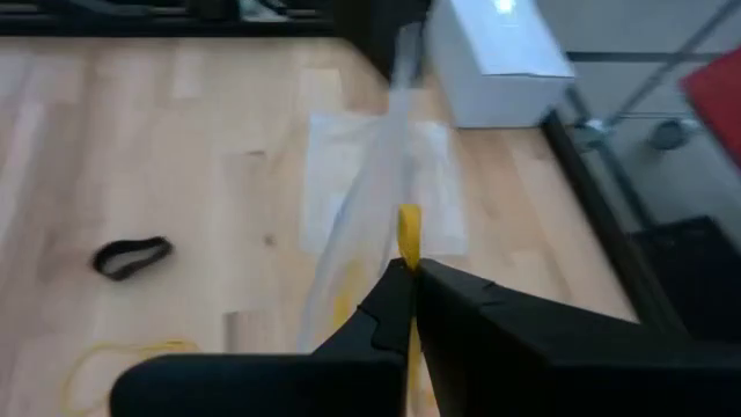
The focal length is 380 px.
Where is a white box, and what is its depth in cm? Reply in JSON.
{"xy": [500, 64], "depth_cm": 37.1}
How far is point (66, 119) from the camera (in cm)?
35.7
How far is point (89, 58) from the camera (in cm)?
39.9
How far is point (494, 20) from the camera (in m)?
0.41
